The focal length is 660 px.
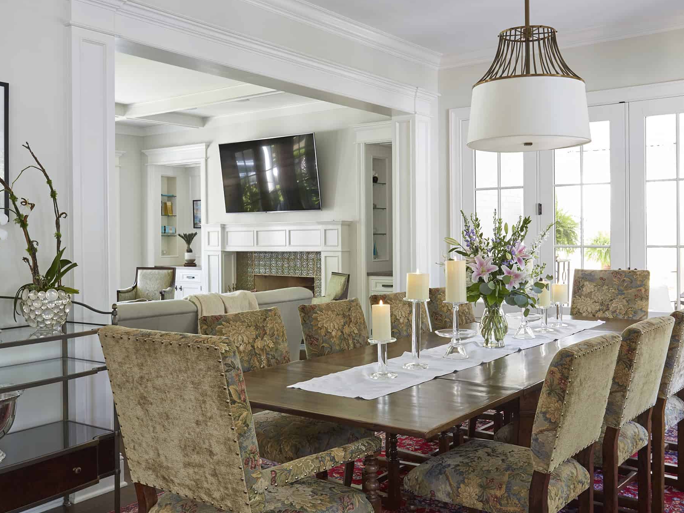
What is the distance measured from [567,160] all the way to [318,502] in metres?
4.30

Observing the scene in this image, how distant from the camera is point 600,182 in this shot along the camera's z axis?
5.25 m

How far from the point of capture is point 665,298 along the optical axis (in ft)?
16.4

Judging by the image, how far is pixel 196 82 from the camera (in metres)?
6.72

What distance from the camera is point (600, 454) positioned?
241 centimetres

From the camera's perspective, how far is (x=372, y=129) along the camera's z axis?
6973 millimetres

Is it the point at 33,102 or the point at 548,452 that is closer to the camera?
the point at 548,452

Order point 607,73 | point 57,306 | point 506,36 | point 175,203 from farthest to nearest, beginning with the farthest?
point 175,203, point 607,73, point 506,36, point 57,306

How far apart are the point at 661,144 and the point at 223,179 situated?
16.6ft

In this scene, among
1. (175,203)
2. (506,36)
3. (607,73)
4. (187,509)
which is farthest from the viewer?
(175,203)

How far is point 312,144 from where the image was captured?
7.36 meters

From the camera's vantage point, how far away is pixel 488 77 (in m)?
3.31

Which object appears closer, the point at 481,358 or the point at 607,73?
the point at 481,358

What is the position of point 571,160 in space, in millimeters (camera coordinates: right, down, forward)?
(1862, -777, 5390)

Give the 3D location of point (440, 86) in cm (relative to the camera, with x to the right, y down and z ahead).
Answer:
(89, -153, 595)

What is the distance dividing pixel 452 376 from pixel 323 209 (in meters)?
5.17

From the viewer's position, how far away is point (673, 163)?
4948 millimetres

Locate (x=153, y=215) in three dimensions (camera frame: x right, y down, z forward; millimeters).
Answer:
(-2630, -572, 9148)

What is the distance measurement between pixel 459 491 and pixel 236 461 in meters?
0.79

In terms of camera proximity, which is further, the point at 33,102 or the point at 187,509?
the point at 33,102

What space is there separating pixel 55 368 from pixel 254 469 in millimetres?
1588

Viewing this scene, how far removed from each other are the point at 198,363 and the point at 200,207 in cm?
814

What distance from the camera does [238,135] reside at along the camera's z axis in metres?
8.19
